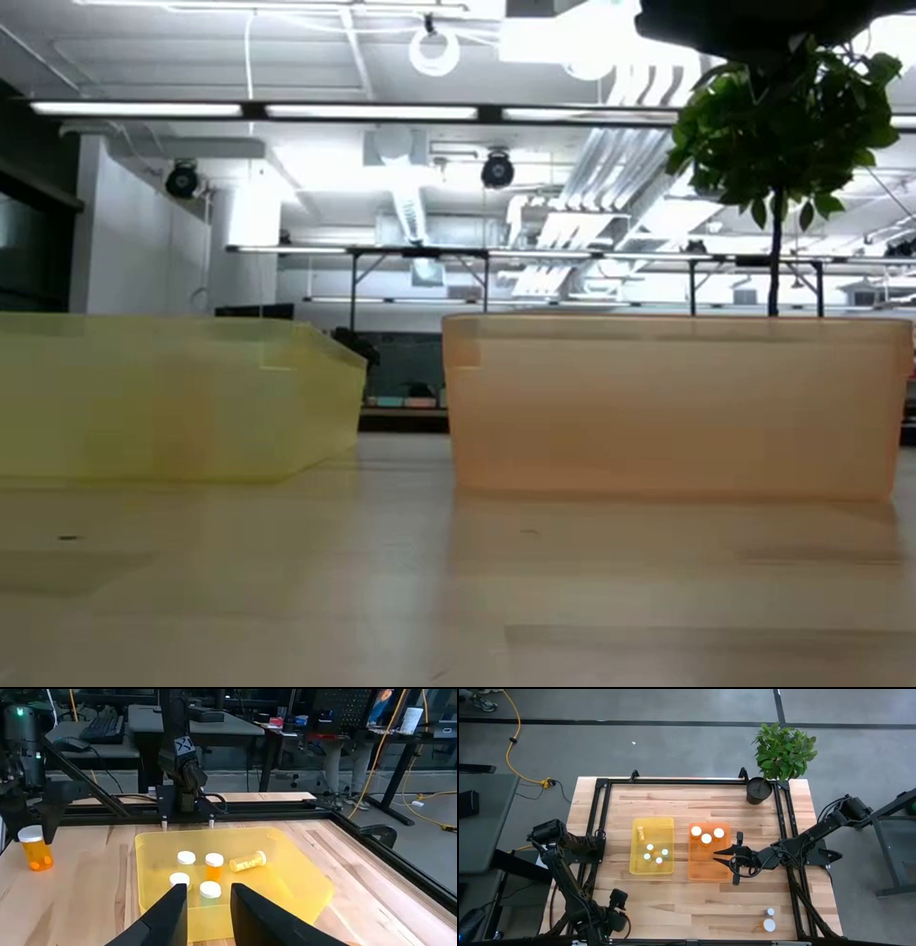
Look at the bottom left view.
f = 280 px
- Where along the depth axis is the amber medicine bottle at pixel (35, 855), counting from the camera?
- About 45.3 centimeters
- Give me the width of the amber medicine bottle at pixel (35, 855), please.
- About 3.5 centimeters
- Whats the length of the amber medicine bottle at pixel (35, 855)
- About 7.3 centimeters
